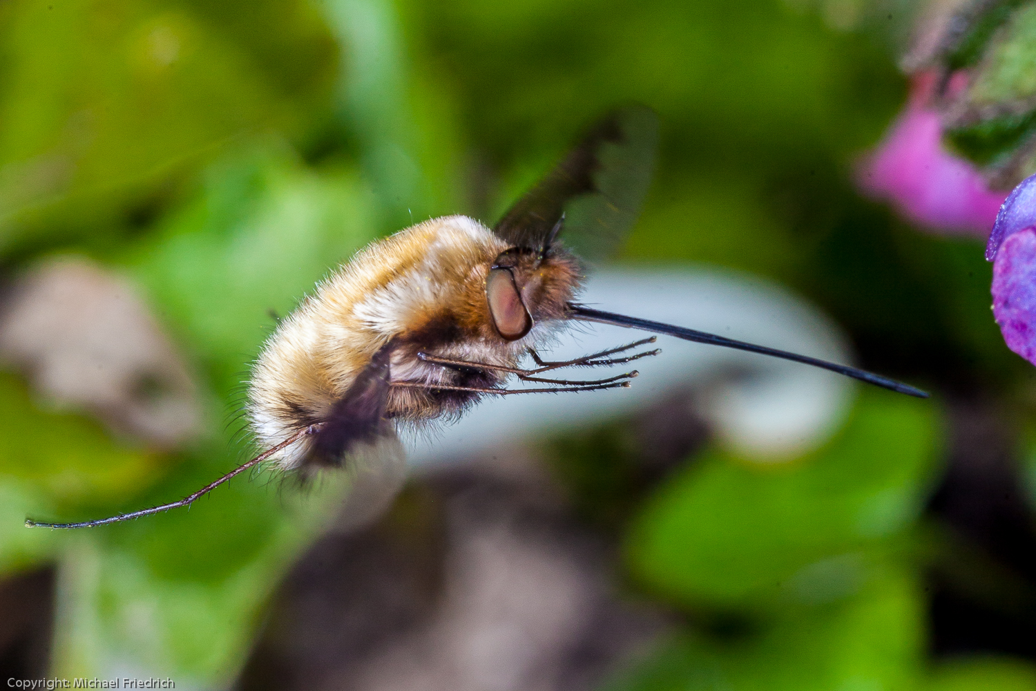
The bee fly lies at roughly 3.2 cm from the camera.
